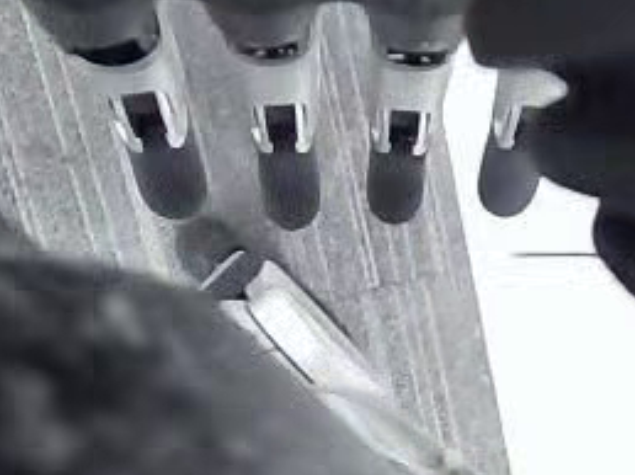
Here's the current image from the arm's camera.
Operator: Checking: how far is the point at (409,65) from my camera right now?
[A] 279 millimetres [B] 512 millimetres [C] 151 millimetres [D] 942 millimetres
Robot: C
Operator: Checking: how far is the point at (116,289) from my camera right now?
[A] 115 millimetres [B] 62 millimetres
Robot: B
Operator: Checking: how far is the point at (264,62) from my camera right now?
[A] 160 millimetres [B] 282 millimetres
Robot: A
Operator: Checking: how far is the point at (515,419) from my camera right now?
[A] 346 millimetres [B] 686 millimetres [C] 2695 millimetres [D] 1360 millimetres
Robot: B
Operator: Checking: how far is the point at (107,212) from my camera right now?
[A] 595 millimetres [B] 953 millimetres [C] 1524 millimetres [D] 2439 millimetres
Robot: A
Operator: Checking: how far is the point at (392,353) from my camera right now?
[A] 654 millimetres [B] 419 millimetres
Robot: A
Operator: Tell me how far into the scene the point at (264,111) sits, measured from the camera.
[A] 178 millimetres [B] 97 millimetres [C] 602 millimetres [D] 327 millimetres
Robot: A
